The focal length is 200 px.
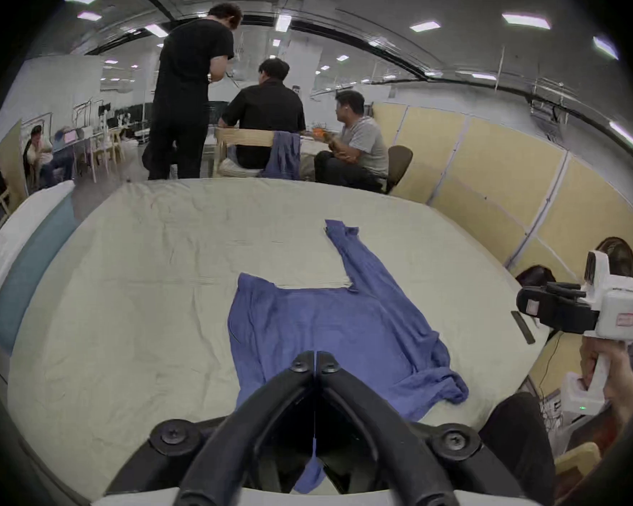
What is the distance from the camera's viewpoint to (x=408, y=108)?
198.1 cm

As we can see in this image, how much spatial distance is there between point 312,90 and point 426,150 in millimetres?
5040

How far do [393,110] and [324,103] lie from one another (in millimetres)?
5017

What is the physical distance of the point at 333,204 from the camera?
0.861m

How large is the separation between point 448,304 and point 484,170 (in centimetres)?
146.2

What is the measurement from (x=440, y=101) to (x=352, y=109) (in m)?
6.539

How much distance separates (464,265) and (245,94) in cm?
148.8

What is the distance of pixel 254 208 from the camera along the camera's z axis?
68.5 cm

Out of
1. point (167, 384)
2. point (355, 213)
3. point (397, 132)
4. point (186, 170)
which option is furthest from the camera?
point (397, 132)

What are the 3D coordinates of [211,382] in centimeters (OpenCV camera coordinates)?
(-16.2, 19.7, 24.5)

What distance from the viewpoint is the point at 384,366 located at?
323 millimetres

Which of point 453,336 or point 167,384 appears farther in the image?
point 453,336

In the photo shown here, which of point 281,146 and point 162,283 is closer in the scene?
point 162,283

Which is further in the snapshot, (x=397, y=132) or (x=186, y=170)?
(x=397, y=132)

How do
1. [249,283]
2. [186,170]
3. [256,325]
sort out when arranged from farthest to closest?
[186,170] → [249,283] → [256,325]

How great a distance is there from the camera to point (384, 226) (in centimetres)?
79.7

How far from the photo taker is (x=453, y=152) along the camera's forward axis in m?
1.483

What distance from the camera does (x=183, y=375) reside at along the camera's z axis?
23.8 cm

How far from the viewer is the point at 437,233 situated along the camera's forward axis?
2.988ft

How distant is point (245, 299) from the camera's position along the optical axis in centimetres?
37.9

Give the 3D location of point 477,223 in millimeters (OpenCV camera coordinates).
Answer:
(1279, -249, 1297)

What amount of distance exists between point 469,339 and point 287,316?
0.468 meters

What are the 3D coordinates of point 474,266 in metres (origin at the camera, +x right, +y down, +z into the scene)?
(0.701, 0.052, 0.730)
